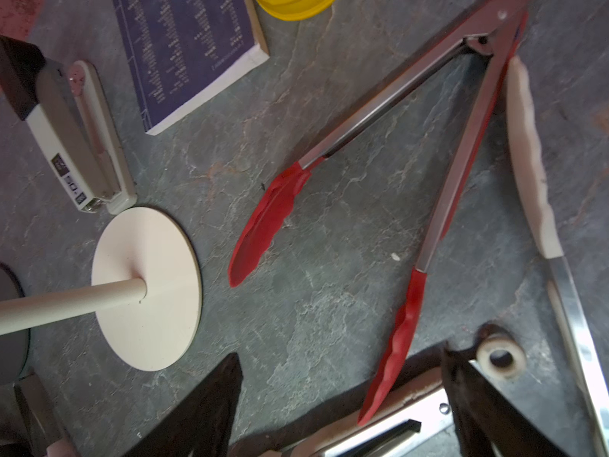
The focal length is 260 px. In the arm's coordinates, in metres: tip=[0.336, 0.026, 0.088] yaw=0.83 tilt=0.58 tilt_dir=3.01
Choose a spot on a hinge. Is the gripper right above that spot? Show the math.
Hinge: pixel (483, 42)
Spot straight below the gripper: (383, 306)
Offset right in the image ≈ 0.056 m
Offset up in the image ≈ 0.142 m
Image right, in the arm's axes = (cos(yaw), sin(yaw)) = (cos(0.83), sin(0.83)) = (0.675, 0.738)
Image up, in the arm's axes = (-sin(yaw), cos(yaw)) = (-0.738, 0.675)
Move = offset right × image right + offset up × image up = 0.056 × (0.675, 0.738) + 0.142 × (-0.738, 0.675) = (-0.067, 0.137) m
Goal = tip + move = (0.336, 0.026) + (-0.067, 0.137) = (0.269, 0.163) m
Length of the move = √((-0.067)² + 0.137²) = 0.153 m
Lined up (within 0.02 m)? 0.153 ≥ 0.02, so no
